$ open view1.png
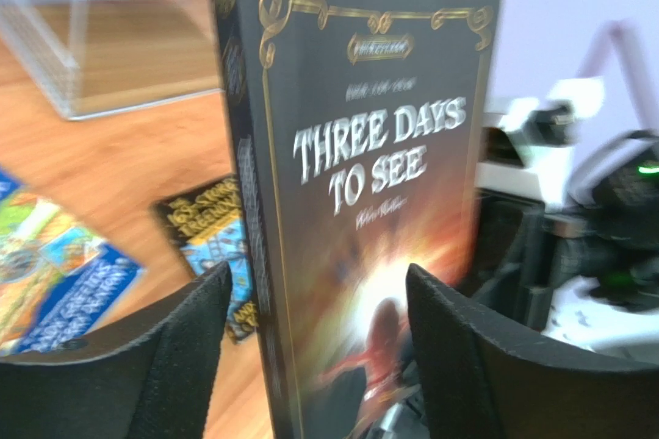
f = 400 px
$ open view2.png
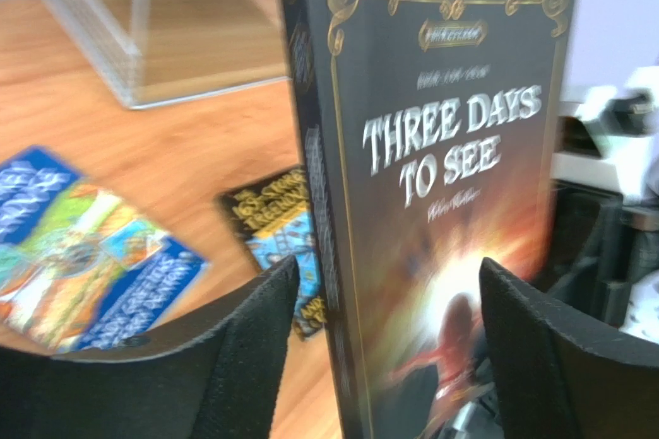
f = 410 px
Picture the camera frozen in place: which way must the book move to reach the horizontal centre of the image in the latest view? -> right
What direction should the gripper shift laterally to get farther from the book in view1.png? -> right
